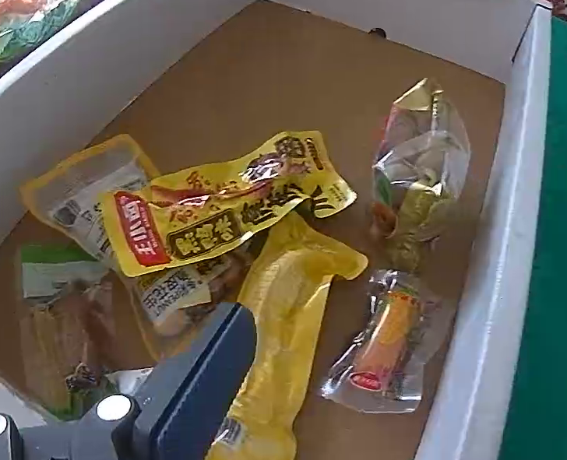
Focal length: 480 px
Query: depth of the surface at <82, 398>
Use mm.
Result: 226 mm
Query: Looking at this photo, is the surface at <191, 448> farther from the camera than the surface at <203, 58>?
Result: no
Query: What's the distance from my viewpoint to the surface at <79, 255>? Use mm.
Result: 283 mm
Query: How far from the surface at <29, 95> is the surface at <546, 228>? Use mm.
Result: 377 mm
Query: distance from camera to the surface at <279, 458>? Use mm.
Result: 222 mm
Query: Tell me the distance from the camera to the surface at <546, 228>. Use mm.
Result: 328 mm
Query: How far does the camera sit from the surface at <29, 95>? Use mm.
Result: 263 mm
